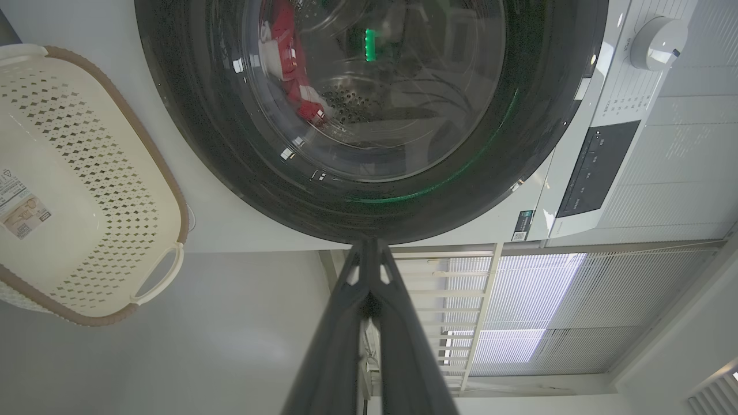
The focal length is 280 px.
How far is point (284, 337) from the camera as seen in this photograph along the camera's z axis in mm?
1065

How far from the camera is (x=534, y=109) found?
314 mm

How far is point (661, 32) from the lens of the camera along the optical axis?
285 mm

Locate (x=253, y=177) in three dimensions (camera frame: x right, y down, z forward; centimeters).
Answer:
(-15.4, -3.2, 37.3)

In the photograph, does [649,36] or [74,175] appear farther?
[74,175]

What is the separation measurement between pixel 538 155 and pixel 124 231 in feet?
2.027

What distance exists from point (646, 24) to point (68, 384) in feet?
2.883

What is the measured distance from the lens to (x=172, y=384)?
545mm

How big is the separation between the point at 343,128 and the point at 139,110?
0.947 ft

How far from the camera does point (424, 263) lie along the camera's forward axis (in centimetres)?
172.2

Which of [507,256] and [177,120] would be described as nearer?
[177,120]

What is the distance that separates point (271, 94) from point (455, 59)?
25.3 centimetres

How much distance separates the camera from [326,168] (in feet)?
1.333

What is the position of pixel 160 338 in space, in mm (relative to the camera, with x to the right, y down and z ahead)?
(-410, 269, 531)

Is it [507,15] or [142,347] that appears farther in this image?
[142,347]

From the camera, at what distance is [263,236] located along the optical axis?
500mm

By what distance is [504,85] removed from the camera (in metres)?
0.320
